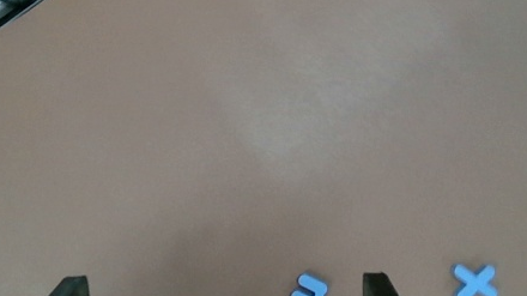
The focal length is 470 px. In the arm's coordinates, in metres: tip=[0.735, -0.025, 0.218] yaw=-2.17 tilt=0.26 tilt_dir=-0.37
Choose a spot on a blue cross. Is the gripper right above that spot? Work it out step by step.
Blue cross: pixel (474, 283)
Spot straight below the gripper: (258, 220)
Gap right in the image ≈ 0.171 m
Gap up in the image ≈ -0.050 m
Image right, in the arm's axes = (cos(yaw), sin(yaw)) = (cos(-2.17), sin(-2.17)) = (-0.564, -0.826)
Image up, in the arm's axes = (-sin(yaw), cos(yaw)) = (0.826, -0.564)
Move = gap right * image right + gap up * image up = 0.171 * (-0.564, -0.826) + (-0.050) * (0.826, -0.564) = (-0.138, -0.113) m
New position = tip + move = (0.735, -0.025) + (-0.138, -0.113) = (0.597, -0.138) m
Length of the move = sqrt((-0.138)^2 + (-0.113)^2) = 0.178 m
Lined up (within 0.02 m)? 0.178 >= 0.02, so no
